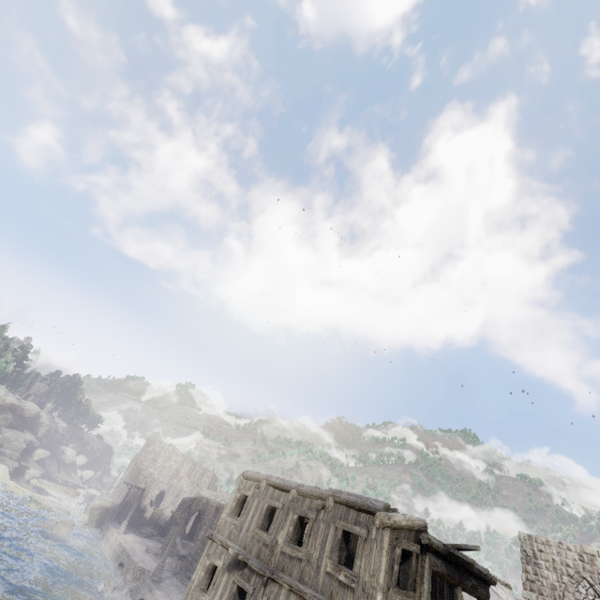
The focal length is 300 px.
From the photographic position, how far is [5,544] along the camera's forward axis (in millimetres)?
26453

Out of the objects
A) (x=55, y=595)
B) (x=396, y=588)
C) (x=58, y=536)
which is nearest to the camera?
(x=396, y=588)

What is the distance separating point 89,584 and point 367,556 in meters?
29.7

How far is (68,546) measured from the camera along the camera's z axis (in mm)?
31516

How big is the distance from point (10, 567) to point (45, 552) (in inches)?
240

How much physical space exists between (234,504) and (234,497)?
0.47m

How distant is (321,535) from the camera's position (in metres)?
10.6

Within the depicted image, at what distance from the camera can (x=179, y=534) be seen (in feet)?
120

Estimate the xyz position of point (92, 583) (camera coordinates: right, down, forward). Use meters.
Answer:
(-17.43, 23.81, 25.19)

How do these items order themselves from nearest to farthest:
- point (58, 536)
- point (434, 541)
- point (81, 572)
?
1. point (434, 541)
2. point (81, 572)
3. point (58, 536)

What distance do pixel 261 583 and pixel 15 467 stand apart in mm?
100203

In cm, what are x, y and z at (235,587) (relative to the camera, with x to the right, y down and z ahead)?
(-248, 1107, 1156)

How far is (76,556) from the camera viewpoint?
29641 mm

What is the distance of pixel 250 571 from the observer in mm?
11656

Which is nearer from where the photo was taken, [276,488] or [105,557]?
[276,488]

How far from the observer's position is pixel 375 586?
8.45m

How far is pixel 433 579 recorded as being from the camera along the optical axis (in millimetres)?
13031

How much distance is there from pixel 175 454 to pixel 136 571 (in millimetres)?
44085

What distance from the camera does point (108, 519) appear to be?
43125 millimetres

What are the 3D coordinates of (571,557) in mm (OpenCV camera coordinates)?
(15705, 14891, 17359)

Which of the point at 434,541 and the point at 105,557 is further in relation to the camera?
the point at 105,557

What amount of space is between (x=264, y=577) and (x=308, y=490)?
3.17m

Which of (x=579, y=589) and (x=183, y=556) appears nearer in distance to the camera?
(x=579, y=589)
